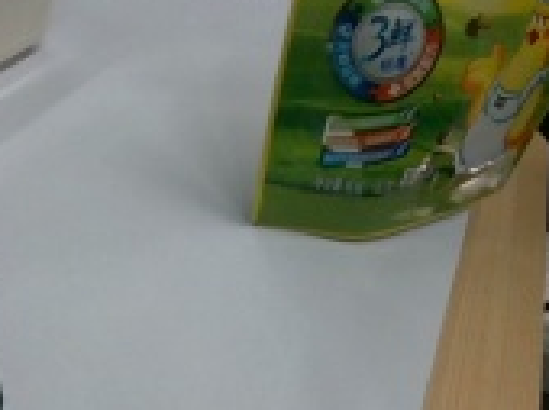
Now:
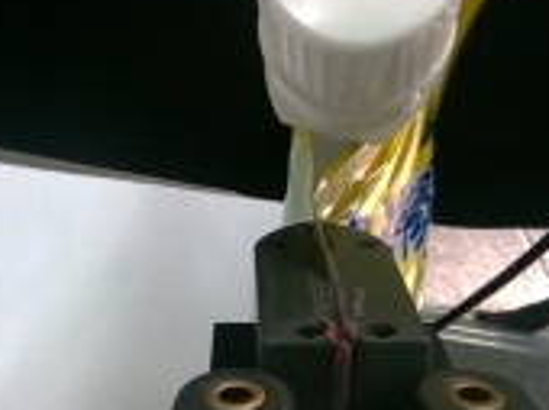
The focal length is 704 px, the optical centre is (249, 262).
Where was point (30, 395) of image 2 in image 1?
[210, 81]
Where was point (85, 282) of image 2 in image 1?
[273, 46]
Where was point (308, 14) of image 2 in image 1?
out of view
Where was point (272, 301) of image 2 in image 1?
on the gripper
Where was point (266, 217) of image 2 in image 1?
hidden
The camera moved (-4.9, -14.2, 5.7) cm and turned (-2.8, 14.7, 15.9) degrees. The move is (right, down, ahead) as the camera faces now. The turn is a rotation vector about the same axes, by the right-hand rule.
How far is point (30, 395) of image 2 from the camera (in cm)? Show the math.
In image 1: (210, 81)
Lens distortion: small
Corrected for the turn = (210, 81) rotated by (2.8, -14.7, -15.9) degrees = (-36, 77)
Shift in y = 77 − 395 = -318 px
Pixels from centre = 77 − 262 = -185 px
Depth = (focal length × move down − pixels from centre × move ahead) ÷ shift = (704 × (-14.2) − (-185) × 5.7) ÷ (-318) = (-9996.8 − (-1054.5)) ÷ (-318) = -8942.3 ÷ (-318) = 28.1 cm
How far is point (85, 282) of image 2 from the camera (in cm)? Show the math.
In image 1: (273, 46)
Lens distortion: small
Corrected for the turn = (273, 46) rotated by (2.8, -14.7, -15.9) degrees = (22, 27)
Shift in y = 27 − 282 = -255 px
Pixels from centre = 27 − 262 = -235 px
Depth = (focal length × move down − pixels from centre × move ahead) ÷ shift = (704 × (-14.2) − (-235) × 5.7) ÷ (-255) = (-9996.8 − (-1339.5)) ÷ (-255) = -8657.3 ÷ (-255) = 34.0 cm
